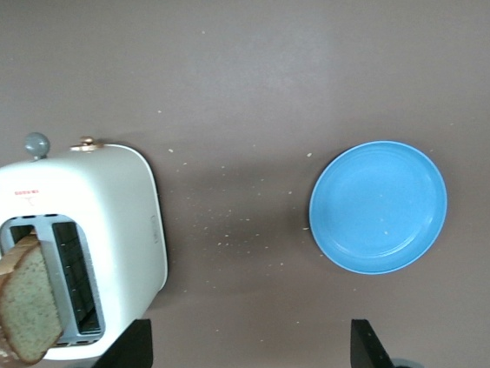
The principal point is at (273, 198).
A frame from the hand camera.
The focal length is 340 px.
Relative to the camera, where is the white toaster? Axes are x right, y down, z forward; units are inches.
(-6.7, 1.0, 14.7)

